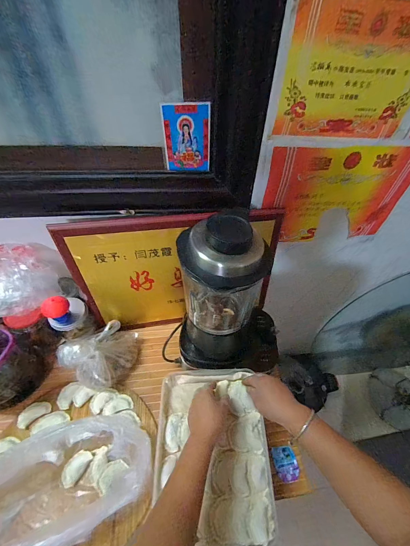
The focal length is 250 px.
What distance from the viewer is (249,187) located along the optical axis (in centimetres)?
51.8

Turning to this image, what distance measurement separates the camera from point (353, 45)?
377 mm

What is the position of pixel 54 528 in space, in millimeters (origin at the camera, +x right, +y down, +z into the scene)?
(-259, 448, 425)

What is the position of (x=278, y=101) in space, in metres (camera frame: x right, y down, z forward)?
(0.126, -0.283, 0.428)

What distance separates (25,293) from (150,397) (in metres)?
0.372

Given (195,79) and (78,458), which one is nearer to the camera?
(195,79)

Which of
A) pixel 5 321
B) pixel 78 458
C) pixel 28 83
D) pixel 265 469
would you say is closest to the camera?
pixel 28 83

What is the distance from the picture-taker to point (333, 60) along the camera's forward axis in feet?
1.273

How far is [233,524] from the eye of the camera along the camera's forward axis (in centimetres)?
40.0

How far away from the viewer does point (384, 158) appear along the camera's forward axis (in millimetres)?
508

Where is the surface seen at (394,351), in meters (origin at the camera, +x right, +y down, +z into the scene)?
(1.134, 0.473, 1.350)

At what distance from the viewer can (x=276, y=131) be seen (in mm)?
463

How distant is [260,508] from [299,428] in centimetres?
18.2

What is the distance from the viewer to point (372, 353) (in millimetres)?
1305

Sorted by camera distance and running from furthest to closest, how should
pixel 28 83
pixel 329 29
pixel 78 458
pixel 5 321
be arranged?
pixel 5 321, pixel 78 458, pixel 28 83, pixel 329 29

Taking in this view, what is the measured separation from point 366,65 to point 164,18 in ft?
1.008

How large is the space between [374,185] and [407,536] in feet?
1.993

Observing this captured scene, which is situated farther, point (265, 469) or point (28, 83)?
point (265, 469)

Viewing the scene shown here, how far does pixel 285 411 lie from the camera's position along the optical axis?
415 millimetres

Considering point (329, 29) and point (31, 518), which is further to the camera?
point (31, 518)

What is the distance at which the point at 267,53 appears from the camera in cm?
37.6

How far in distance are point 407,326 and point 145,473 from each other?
152.0cm

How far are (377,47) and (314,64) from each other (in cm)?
9.7
